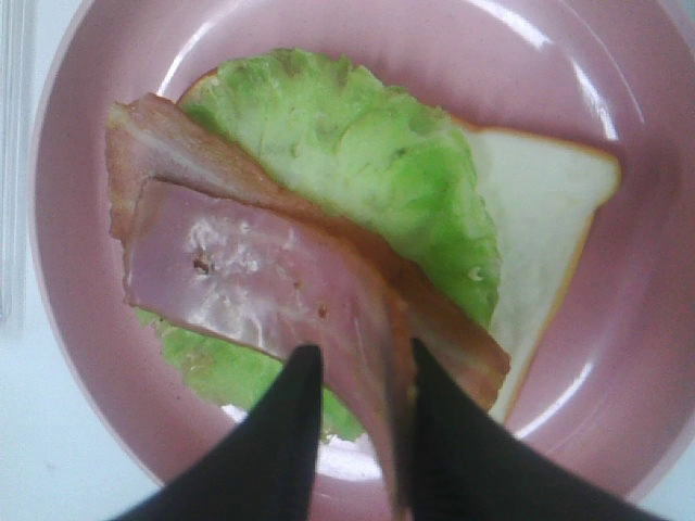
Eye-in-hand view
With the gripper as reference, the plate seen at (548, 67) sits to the right.
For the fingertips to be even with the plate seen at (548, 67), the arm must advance 5.4 cm.
